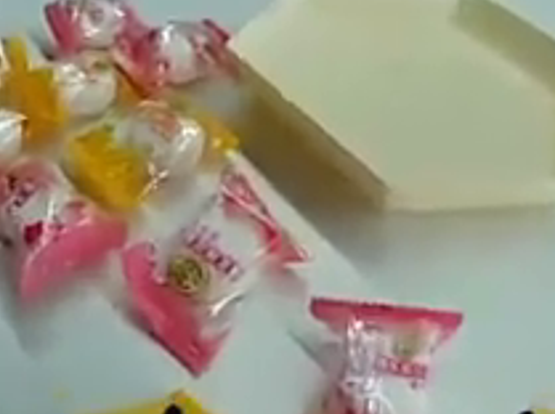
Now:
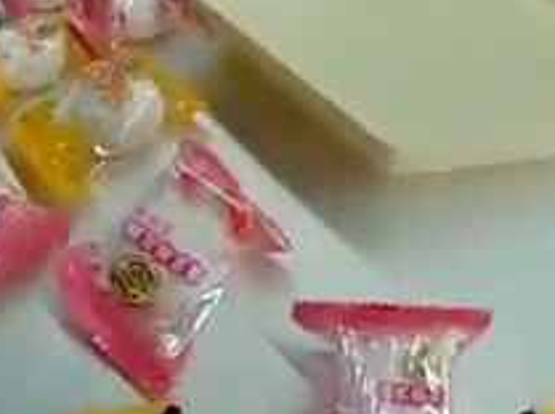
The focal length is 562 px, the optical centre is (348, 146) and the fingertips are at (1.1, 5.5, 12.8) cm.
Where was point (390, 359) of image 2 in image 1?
[385, 345]
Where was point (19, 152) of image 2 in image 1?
[79, 167]
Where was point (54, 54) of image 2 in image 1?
[106, 88]
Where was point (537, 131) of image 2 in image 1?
[507, 181]
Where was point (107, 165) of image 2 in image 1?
[158, 184]
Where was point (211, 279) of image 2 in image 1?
[245, 280]
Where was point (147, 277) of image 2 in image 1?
[198, 273]
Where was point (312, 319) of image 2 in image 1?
[325, 313]
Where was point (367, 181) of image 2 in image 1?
[367, 213]
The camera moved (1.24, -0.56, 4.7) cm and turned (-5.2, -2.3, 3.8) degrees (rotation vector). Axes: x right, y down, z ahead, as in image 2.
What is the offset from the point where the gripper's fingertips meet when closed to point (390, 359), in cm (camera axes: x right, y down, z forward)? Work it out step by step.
Match in image 1: (385, 345)
Lens distortion: noticeable, but triangulation still works here
Corrected for the turn = (385, 345) rotated by (5.2, 2.3, -3.8) degrees = (418, 286)
Disparity in y = 286 - 359 = -73 px
Pixels from centre = 286 - 146 = 140 px
Depth = (focal length · move down - pixels from centre · move ahead) / disparity = (562 · (-0.56) - 140 · 4.7) / (-73) = (-314.72 - 658) / (-73) = -972.72 / (-73) = 13.3 cm
Right of the camera ≈ 1.0 cm
Down from the camera ≈ 5.3 cm
From the fingertips = (right, down, depth) - fingertips = (1.0, 5.3, 13.3) - (1.1, 5.5, 12.8) = (-0.1, -0.2, 0.5) cm
Between the fingers? maybe
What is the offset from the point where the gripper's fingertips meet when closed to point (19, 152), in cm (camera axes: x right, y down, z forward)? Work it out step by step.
Match in image 1: (79, 167)
Lens distortion: too large to triangulate
Depth ≈ 17.5 cm
Right of the camera ≈ -11.7 cm
Down from the camera ≈ 0.2 cm
From the fingertips = (right, down, depth) - fingertips = (-11.7, 0.2, 17.5) - (1.1, 5.5, 12.8) = (-12.8, -5.3, 4.7) cm
Between the fingers? no
